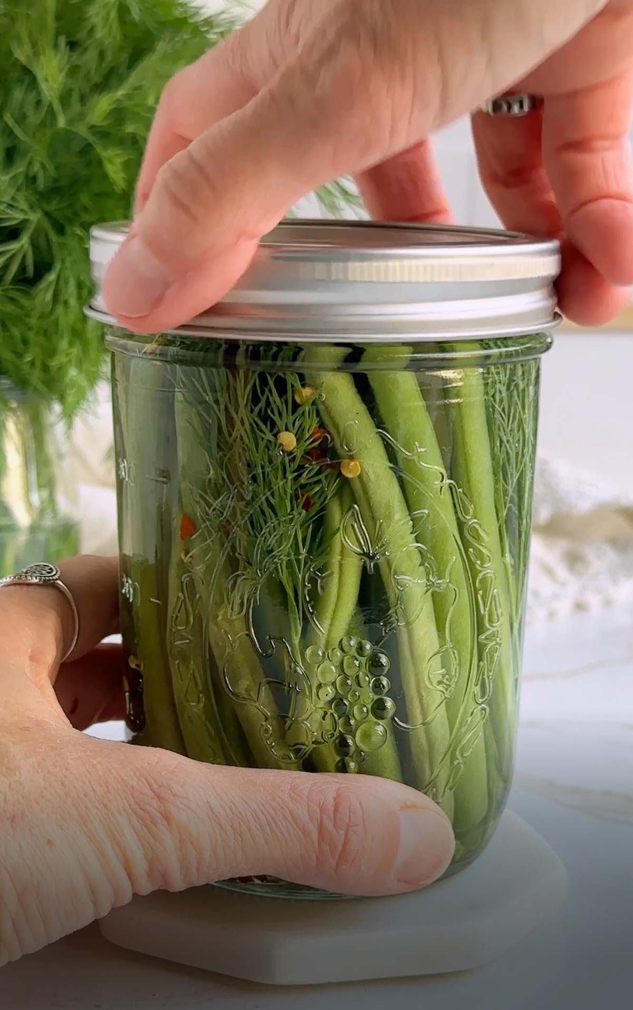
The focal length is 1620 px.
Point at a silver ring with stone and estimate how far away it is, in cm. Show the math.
Location: (512, 105)
Edges: (481, 108), (542, 102)
Span in pixels = √((542 − 481)² + (108 − 102)²) = 61 px
Physical span ≈ 1.5 cm
Depth = focal length × physical span ÷ span in pixels = 1620 × 1.5 ÷ 61 = 39.8 cm
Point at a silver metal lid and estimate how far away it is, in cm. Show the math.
Location: (374, 285)
Edges: (95, 285), (551, 285)
Span in pixels = 551 − 95 = 456 px
Physical span ≈ 8.5 cm
Depth = focal length × physical span ÷ span in pixels = 1620 × 8.5 ÷ 456 = 30.2 cm
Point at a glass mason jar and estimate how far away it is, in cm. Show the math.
Location: (336, 509)
Edges: (291, 893), (362, 226)
Span in pixels = √((362 − 291)² + (893 − 226)²) = 671 px
Physical span ≈ 13.1 cm
Depth = focal length × physical span ÷ span in pixels = 1620 × 13.1 ÷ 671 = 31.6 cm
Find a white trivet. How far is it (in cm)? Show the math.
Location: (354, 925)
Edges: (112, 941), (564, 893)
Span in pixels = √((564 − 112)² + (941 − 893)²) = 455 px
Physical span ≈ 9.1 cm
Depth = focal length × physical span ÷ span in pixels = 1620 × 9.1 ÷ 455 = 32.4 cm
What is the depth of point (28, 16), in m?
0.404
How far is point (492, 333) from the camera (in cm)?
31.2
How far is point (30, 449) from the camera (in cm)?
45.6
